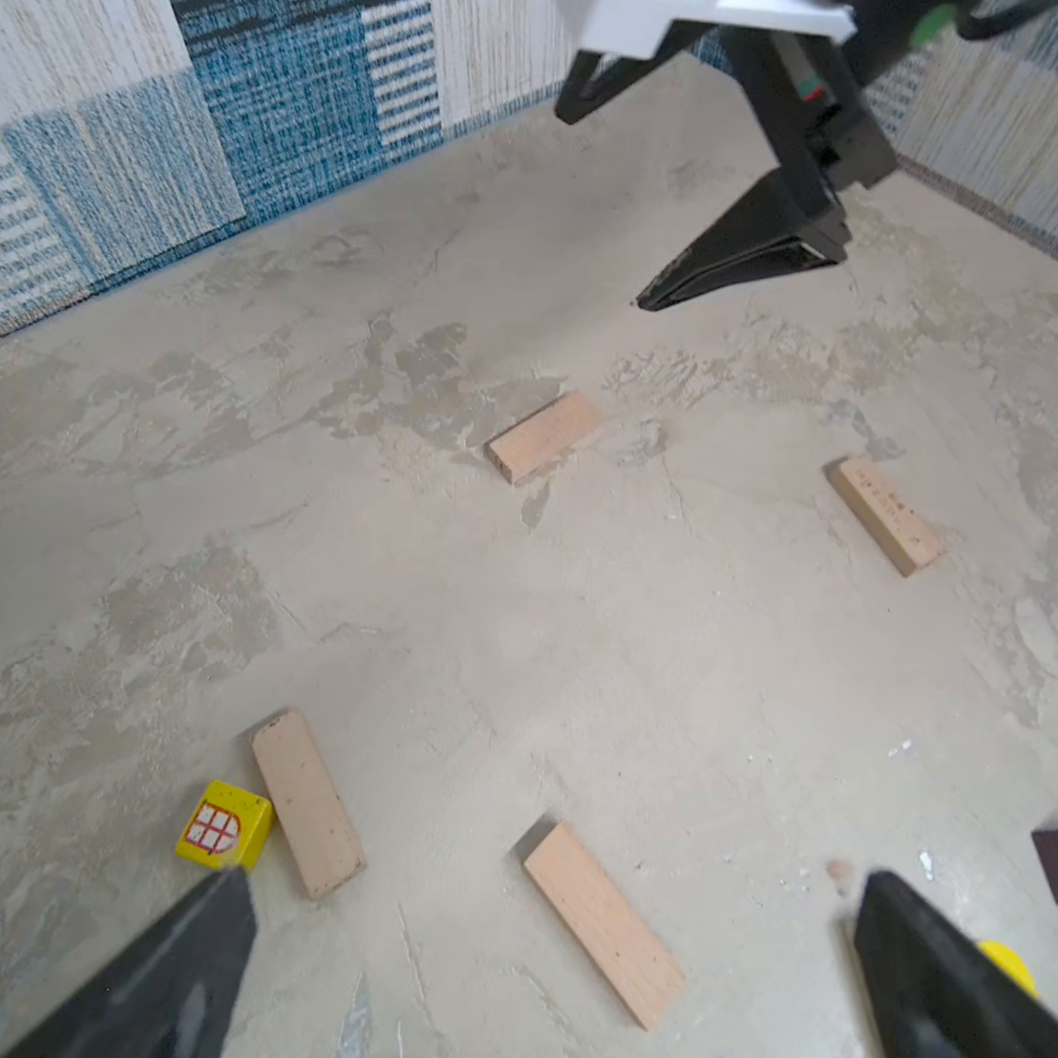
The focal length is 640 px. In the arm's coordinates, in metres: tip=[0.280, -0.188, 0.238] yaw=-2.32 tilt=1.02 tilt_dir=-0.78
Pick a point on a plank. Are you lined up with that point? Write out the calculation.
Plank: pixel (306, 802)
Going straight down, the gripper lands at: (528, 882)
Error right in the picture ≈ -0.100 m
Error up in the picture ≈ 0.030 m
Picture right, in the arm's axes = (cos(yaw), sin(yaw)) = (cos(-2.32), sin(-2.32)) = (-0.681, -0.732)
Picture up, in the arm's axes = (-sin(yaw), cos(yaw)) = (0.732, -0.681)
Move = error right × picture right + error up × picture up = -0.100 × (-0.681, -0.732) + 0.030 × (0.732, -0.681) = (0.090, 0.053) m
Target = tip + move = (0.280, -0.188) + (0.090, 0.053) = (0.370, -0.135) m
Distance to move = √(0.090² + 0.053²) = 0.104 m
Lined up (within 0.02 m)? 0.104 ≥ 0.02, so no
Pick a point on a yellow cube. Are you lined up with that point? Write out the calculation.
Yellow cube: pixel (223, 824)
Going straight down, the gripper lands at: (528, 882)
Error right in the picture ≈ -0.133 m
Error up in the picture ≈ 0.021 m
Picture right, in the arm's axes = (cos(yaw), sin(yaw)) = (cos(-2.32), sin(-2.32)) = (-0.681, -0.732)
Picture up, in the arm's axes = (-sin(yaw), cos(yaw)) = (0.732, -0.681)
Move = error right × picture right + error up × picture up = -0.133 × (-0.681, -0.732) + 0.021 × (0.732, -0.681) = (0.106, 0.083) m
Target = tip + move = (0.280, -0.188) + (0.106, 0.083) = (0.386, -0.105) m
Distance to move = √(0.106² + 0.083²) = 0.135 m
Lined up (within 0.02 m)? 0.135 ≥ 0.02, so no
